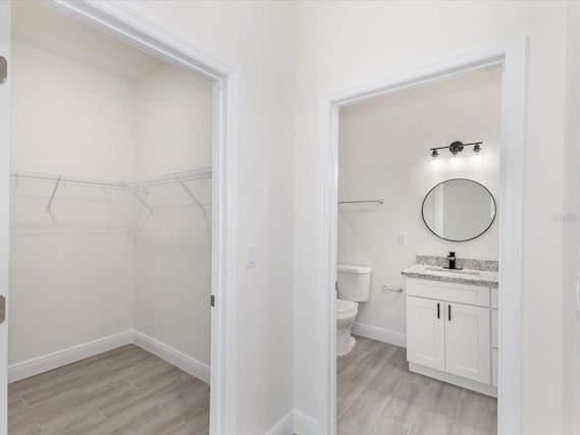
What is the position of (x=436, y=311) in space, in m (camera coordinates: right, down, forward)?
(1.19, 0.77, 2.55)

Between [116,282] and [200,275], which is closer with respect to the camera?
[200,275]

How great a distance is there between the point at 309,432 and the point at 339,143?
288 centimetres

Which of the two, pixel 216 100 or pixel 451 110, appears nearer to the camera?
pixel 216 100

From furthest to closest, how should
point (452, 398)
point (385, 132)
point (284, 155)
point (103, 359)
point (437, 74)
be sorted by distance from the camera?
point (385, 132)
point (103, 359)
point (452, 398)
point (284, 155)
point (437, 74)

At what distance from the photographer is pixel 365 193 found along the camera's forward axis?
344 centimetres

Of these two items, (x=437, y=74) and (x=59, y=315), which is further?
(x=59, y=315)

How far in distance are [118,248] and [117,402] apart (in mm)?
1432

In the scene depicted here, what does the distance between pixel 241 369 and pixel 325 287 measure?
2.07 ft

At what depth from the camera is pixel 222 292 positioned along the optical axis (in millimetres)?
1486

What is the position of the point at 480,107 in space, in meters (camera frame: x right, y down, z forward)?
(1.70, -0.99, 2.81)

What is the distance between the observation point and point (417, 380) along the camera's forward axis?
8.42 ft

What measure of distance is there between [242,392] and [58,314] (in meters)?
2.06

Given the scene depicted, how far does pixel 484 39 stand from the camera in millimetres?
1340

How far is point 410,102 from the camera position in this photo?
3.16m

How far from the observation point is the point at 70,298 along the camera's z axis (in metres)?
2.67

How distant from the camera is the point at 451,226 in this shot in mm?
2953

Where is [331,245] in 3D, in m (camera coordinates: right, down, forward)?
(0.24, 0.16, 1.81)

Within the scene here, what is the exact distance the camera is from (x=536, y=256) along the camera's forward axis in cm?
121

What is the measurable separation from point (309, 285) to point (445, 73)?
4.28 ft

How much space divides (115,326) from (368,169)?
3109mm

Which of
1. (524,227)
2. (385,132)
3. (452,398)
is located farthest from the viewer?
(385,132)

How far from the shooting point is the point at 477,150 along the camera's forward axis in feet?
9.20
